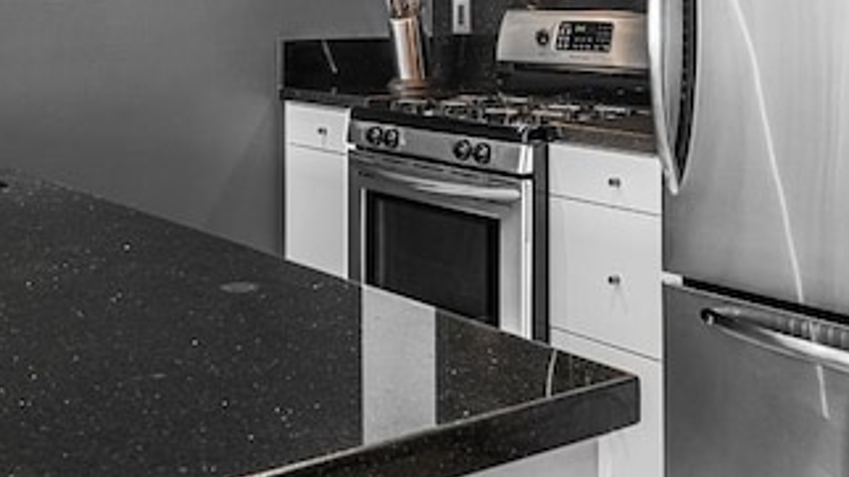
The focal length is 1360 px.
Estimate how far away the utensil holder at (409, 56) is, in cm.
396.9
